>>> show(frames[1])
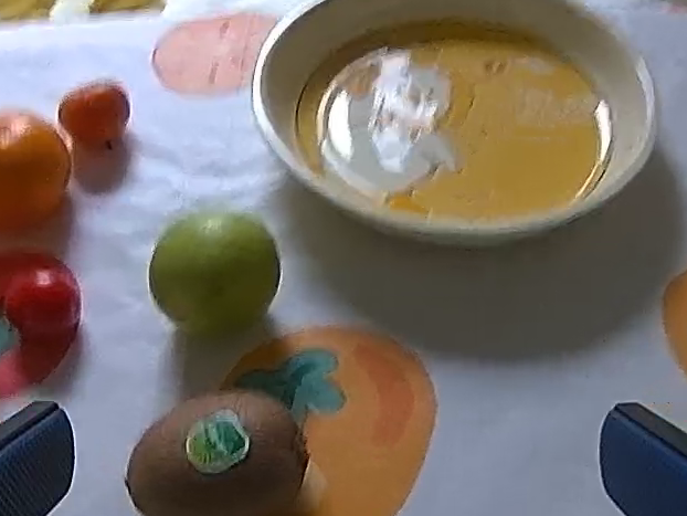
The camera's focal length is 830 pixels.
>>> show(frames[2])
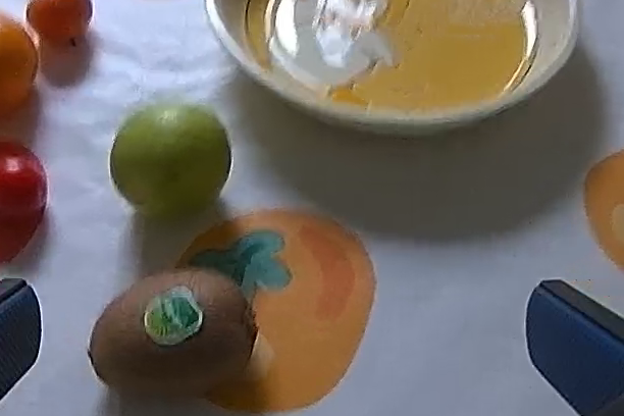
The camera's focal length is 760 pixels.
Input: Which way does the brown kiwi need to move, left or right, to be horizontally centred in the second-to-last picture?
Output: right
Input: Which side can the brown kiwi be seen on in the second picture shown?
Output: left
